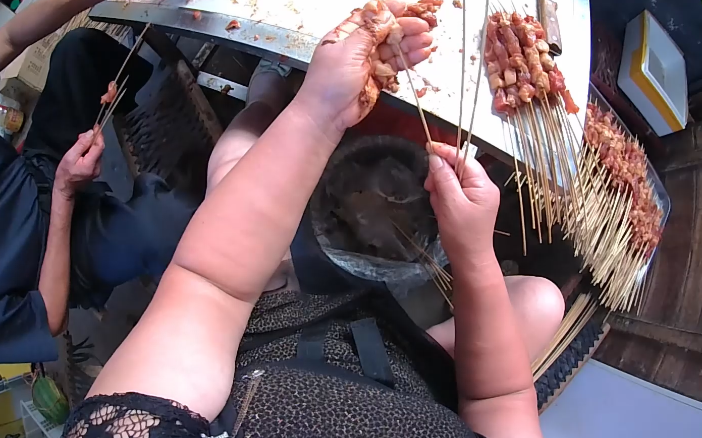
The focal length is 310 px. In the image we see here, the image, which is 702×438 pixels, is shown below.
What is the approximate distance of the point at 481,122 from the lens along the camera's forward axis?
319 mm

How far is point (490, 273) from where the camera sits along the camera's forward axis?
29.2 centimetres

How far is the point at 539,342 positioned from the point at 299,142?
1.286 ft

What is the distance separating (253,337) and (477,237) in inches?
11.33

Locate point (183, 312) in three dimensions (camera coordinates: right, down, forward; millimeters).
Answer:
(-132, 74, 212)

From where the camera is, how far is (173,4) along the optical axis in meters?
0.330

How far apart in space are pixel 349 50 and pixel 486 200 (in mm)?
186

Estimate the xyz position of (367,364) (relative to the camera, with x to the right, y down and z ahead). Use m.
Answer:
(0.018, 0.168, 0.329)

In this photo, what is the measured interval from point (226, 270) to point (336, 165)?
34.8 cm

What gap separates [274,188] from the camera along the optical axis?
10.43 inches

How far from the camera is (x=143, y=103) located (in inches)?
23.40

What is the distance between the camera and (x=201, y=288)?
24.4 cm

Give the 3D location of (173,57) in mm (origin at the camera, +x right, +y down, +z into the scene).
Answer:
(-432, -391, 588)

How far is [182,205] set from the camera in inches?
14.20

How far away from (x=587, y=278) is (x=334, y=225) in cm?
60.3

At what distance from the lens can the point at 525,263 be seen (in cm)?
77.4

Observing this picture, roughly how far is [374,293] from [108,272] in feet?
1.410

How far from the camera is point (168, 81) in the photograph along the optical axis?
59.4 centimetres
